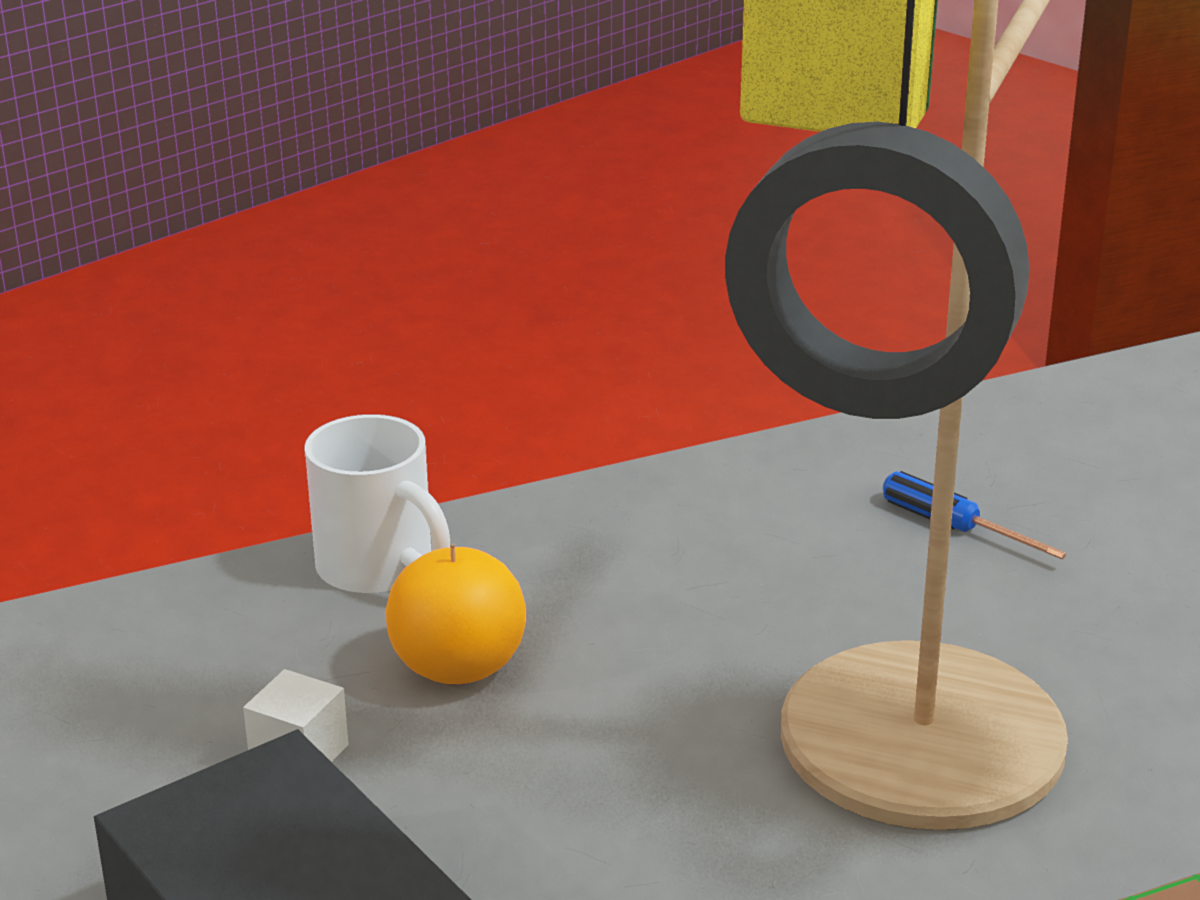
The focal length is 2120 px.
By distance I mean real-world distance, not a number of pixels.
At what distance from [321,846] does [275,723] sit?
0.438 feet

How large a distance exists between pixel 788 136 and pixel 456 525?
316.2cm

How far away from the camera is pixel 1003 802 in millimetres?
1017

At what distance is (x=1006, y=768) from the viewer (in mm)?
1037

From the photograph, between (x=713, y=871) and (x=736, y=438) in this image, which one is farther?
(x=736, y=438)

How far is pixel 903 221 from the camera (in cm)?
394.3

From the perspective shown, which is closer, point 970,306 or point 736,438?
point 970,306

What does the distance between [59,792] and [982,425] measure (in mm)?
627

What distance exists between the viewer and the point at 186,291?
12.159ft

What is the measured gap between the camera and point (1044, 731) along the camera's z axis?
106.2 centimetres

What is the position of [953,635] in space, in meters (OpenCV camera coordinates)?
(0.193, 0.101, 1.159)

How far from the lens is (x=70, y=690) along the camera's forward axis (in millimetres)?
1121

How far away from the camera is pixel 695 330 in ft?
11.689

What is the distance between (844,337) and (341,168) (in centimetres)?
115.0

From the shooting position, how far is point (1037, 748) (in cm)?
105.0

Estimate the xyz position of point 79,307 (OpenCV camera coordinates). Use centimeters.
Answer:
(-89.7, -24.6, 365.5)

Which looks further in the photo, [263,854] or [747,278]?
[263,854]
